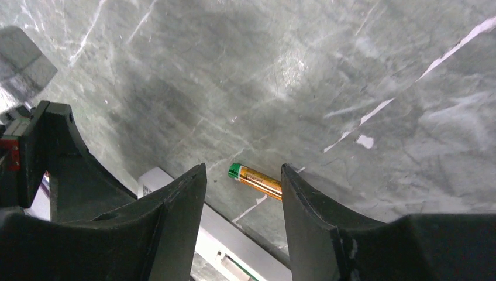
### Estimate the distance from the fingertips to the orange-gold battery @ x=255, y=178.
1.8 centimetres

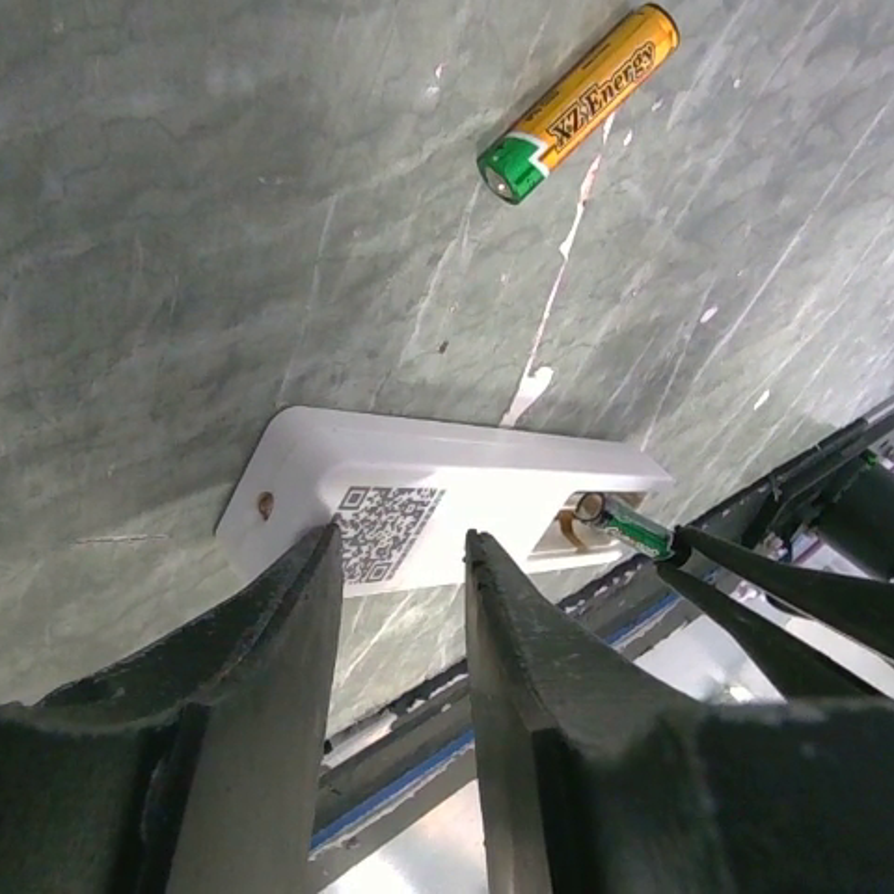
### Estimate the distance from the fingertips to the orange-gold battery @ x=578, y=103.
8.5 centimetres

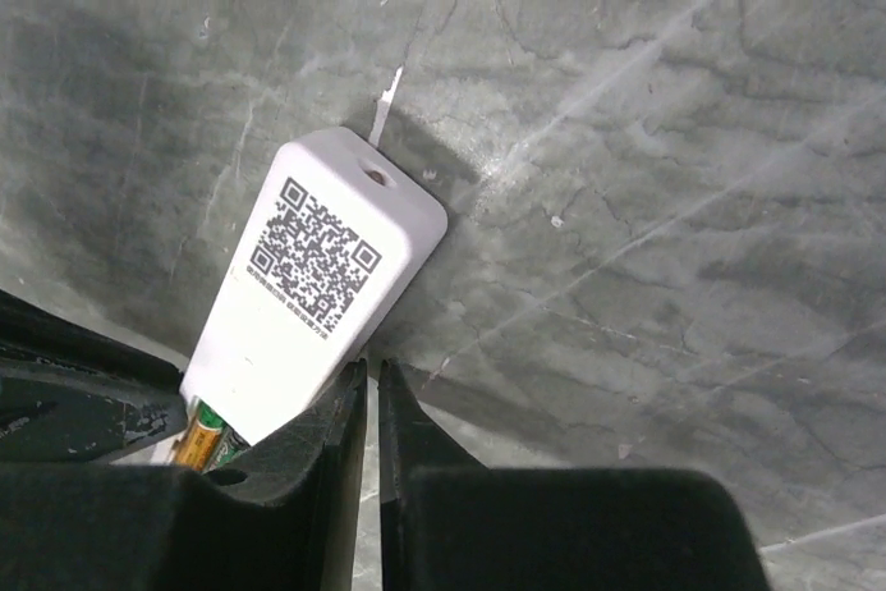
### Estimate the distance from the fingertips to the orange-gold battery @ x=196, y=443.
6.7 centimetres

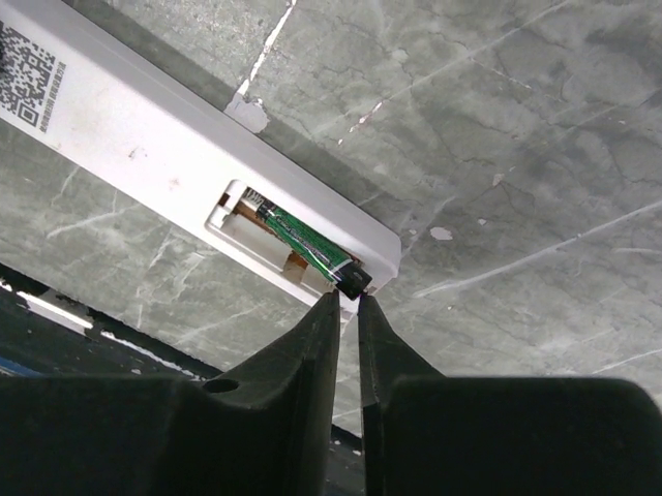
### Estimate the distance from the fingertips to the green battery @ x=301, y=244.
2.5 centimetres

